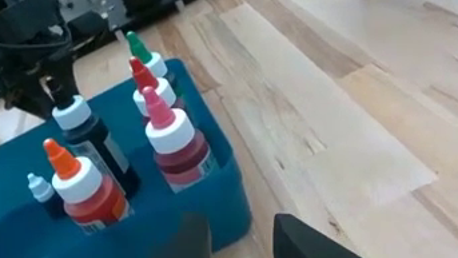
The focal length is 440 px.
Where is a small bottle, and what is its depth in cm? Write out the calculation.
Pixel: (96, 206)
Endpoints: (61, 197), (98, 170)
Size in pixels = √((98 − 61)² + (197 − 170)²) = 46 px
True size ≈ 2.7 cm
Depth = focal length × true size ÷ size in pixels = 440 × 2.7 ÷ 46 = 25.8 cm
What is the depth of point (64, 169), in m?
0.248
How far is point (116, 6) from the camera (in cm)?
75.3
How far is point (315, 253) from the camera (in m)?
0.082
